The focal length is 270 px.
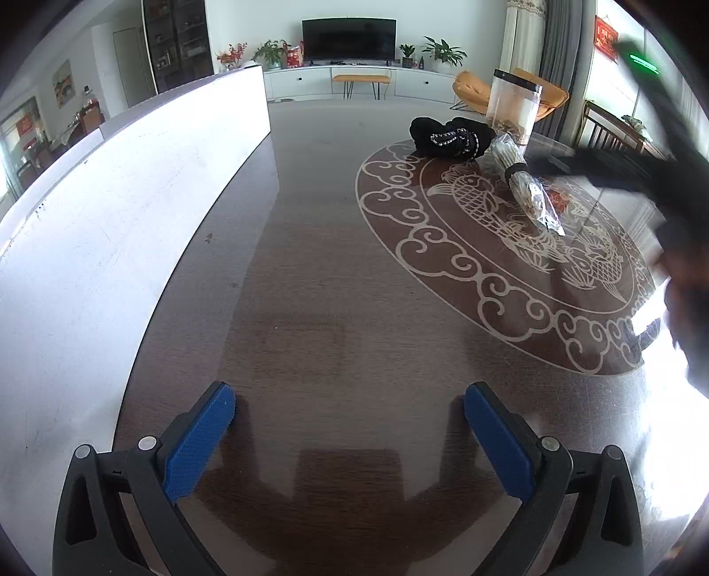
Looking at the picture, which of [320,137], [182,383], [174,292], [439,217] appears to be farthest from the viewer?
[320,137]

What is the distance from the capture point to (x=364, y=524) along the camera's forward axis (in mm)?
84

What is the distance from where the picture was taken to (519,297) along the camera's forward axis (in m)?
0.147

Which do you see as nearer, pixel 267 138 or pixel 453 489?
pixel 453 489

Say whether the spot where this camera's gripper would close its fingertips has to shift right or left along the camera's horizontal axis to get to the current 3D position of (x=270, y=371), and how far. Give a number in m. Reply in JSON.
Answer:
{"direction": "left", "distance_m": 0.036}

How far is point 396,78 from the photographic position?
185.7 centimetres

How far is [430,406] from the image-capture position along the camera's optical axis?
0.370 ft

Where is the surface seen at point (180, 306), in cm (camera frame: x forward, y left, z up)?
(14.4, 10.1, 0.1)

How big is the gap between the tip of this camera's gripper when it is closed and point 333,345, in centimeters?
1.8

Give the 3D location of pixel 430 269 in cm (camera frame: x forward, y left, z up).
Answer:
(15.9, -5.0, 2.3)

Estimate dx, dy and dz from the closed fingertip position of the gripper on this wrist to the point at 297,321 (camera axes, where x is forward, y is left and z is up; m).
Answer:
(0.008, 0.025, 0.028)

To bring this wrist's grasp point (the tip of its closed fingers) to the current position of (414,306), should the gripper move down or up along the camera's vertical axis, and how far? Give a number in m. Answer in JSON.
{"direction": "up", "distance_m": 0.035}

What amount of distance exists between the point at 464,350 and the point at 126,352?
7.21 inches

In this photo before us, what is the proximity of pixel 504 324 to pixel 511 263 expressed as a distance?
0.053 m

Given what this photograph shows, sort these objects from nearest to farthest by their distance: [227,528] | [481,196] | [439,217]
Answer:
1. [227,528]
2. [439,217]
3. [481,196]

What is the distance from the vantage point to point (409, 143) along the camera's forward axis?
273 mm

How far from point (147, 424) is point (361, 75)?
269.0 centimetres

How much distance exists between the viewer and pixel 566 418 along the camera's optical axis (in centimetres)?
10.2

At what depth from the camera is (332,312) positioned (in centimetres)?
14.1

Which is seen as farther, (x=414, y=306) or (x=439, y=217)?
(x=439, y=217)

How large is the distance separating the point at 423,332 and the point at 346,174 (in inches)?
6.49

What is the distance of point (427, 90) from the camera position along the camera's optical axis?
191.7 centimetres

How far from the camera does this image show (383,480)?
95mm

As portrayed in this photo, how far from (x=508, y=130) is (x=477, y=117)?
0.388 ft

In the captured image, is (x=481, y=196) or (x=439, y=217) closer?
(x=439, y=217)

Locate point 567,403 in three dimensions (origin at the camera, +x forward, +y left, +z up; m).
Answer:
(0.107, -0.121, -0.052)

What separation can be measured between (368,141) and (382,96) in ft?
8.316
